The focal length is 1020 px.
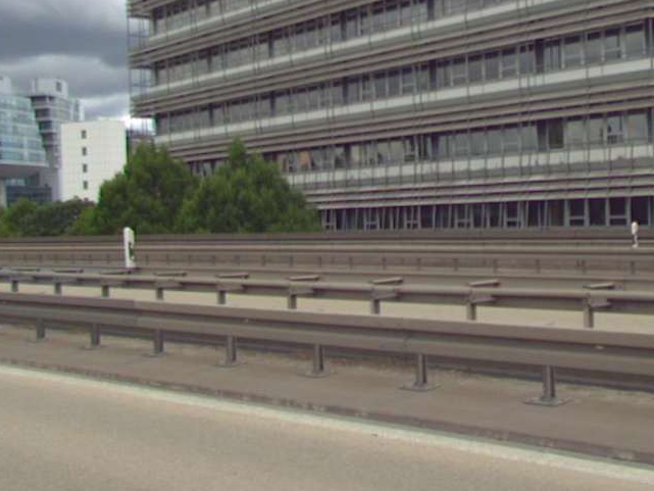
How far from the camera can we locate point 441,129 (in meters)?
59.7

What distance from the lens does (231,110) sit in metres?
78.4

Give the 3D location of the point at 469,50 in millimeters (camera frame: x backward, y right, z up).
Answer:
(-57279, 8204, 10797)

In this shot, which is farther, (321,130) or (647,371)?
(321,130)

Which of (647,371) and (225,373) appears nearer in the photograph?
(647,371)

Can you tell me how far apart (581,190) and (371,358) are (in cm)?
4303

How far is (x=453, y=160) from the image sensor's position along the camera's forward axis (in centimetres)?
6057

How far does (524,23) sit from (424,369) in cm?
4874

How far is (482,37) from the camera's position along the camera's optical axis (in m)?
56.7

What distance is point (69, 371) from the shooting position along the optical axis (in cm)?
1134

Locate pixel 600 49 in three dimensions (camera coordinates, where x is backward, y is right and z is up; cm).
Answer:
(-5176, 1420, 990)

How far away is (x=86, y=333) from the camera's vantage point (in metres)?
14.1

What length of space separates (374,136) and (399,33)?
21.3 ft

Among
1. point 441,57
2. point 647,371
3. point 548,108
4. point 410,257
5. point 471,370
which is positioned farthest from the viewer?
point 441,57

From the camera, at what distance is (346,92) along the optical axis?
68.2m

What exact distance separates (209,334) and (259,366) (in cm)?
66

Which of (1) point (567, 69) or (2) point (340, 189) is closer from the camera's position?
(1) point (567, 69)

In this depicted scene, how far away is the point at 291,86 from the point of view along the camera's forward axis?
70.9 m

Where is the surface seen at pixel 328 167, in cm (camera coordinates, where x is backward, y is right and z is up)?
(-6793, 16, 505)

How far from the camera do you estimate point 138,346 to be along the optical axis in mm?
12743

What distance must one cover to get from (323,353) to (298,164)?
205 feet

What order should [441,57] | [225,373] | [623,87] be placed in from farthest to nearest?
[441,57] > [623,87] > [225,373]

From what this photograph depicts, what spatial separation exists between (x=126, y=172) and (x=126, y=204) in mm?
2044
